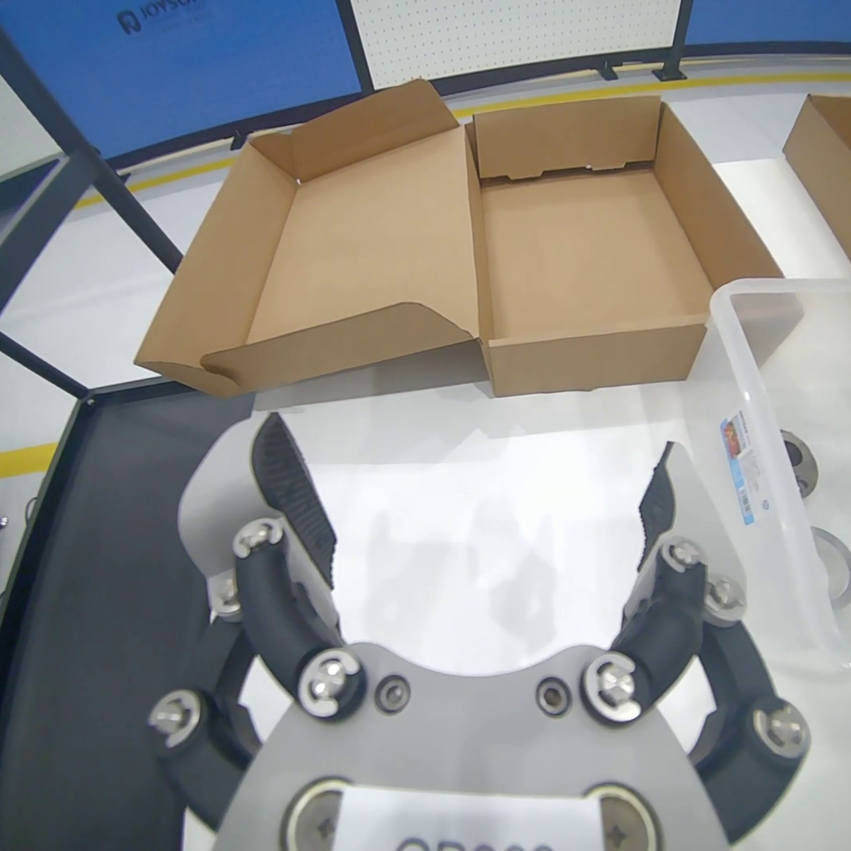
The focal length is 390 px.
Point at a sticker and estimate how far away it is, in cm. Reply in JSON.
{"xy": [738, 444], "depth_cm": 20.0}
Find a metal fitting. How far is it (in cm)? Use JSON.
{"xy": [176, 713], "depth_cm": 6.7}
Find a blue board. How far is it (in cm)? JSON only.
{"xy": [140, 75], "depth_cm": 109.1}
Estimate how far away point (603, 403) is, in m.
0.286
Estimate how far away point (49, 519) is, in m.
0.529
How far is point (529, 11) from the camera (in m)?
1.061
